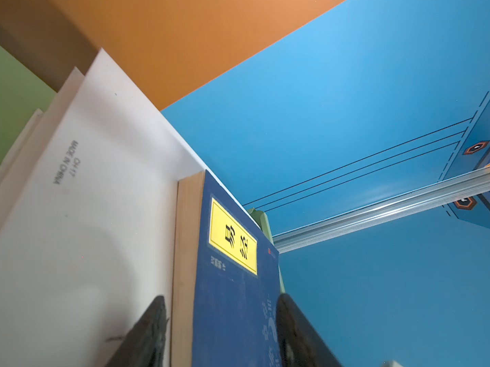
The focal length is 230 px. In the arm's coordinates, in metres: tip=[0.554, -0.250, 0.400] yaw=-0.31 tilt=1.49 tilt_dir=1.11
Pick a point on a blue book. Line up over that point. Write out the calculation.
Blue book: pixel (230, 295)
Where the gripper would land: (150, 329)
Gap right in the picture: about 0.044 m
Gap up in the picture: about 0.030 m
Picture right, in the arm's axes = (cos(yaw), sin(yaw)) = (cos(-0.31), sin(-0.31)) = (0.952, -0.305)
Picture up, in the arm's axes = (-sin(yaw), cos(yaw)) = (0.305, 0.952)
Move = gap right * picture right + gap up * picture up = 0.044 * (0.952, -0.305) + 0.030 * (0.305, 0.952) = (0.051, 0.015) m
New position = tip + move = (0.554, -0.250) + (0.051, 0.015) = (0.605, -0.235) m
Distance to move = sqrt(0.051^2 + 0.015^2) = 0.053 m
Lined up before the move (within 0.02 m)? 0.053 >= 0.02, so no
